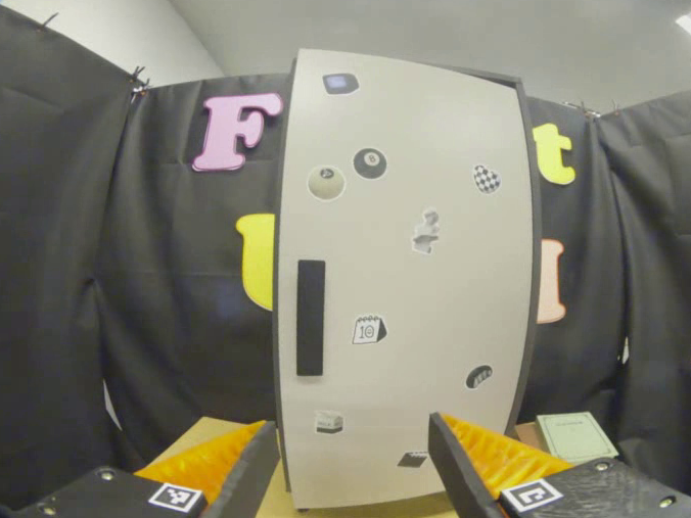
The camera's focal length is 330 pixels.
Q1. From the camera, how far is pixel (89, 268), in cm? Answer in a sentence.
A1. Pixel (89, 268) lies at roughly 82.9cm from the camera.

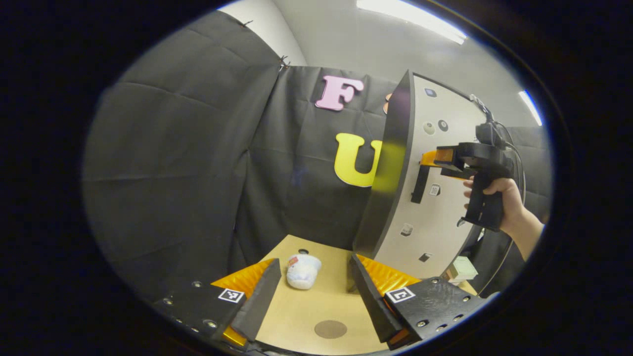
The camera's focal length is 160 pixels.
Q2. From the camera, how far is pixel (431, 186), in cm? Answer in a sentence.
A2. Pixel (431, 186) lies at roughly 37.1cm from the camera.

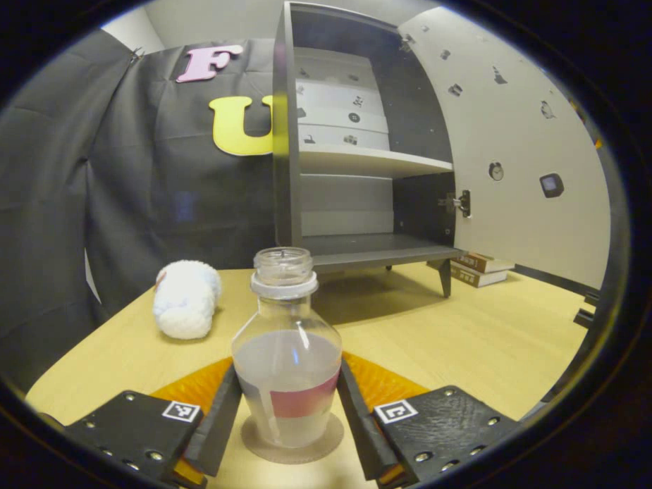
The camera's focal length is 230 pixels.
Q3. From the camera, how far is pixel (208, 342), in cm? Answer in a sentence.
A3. Pixel (208, 342) lies at roughly 30.8cm from the camera.

